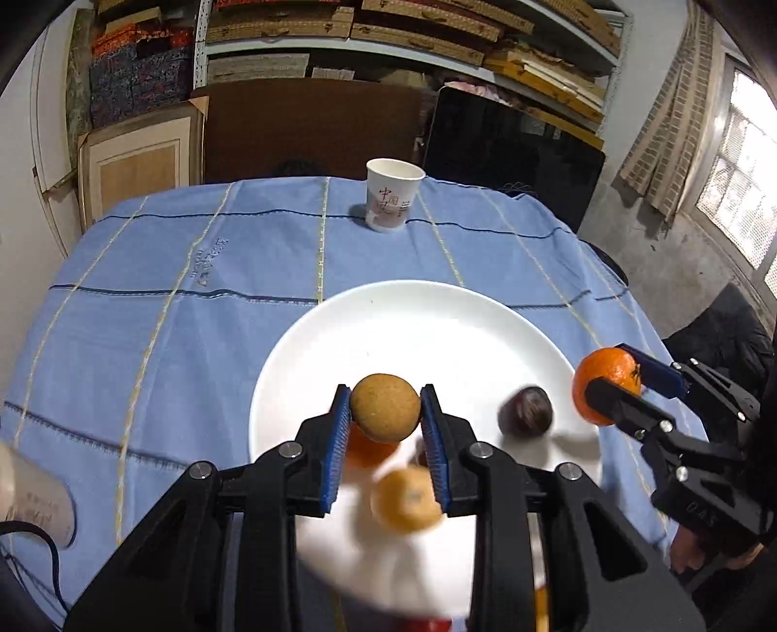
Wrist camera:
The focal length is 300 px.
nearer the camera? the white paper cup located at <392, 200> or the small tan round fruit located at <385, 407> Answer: Going with the small tan round fruit.
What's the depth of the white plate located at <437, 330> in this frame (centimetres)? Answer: About 25.9 centimetres.
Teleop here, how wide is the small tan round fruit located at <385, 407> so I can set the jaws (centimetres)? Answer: Around 2.6 centimetres, I'd say.
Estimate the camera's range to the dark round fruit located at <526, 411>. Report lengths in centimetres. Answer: Depth: 19.9 centimetres.
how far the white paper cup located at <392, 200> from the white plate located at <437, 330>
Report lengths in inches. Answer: Estimated: 7.0 inches.
